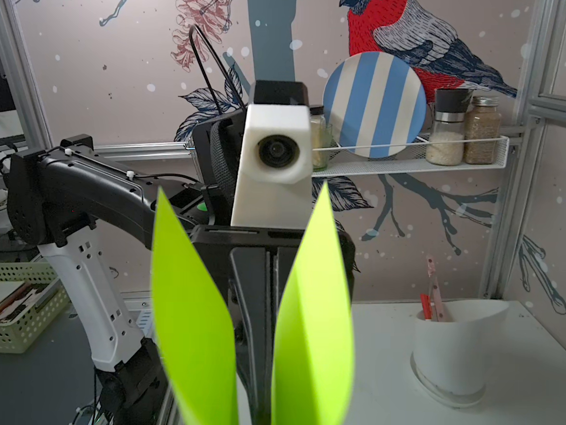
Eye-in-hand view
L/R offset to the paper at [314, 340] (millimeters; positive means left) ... -13
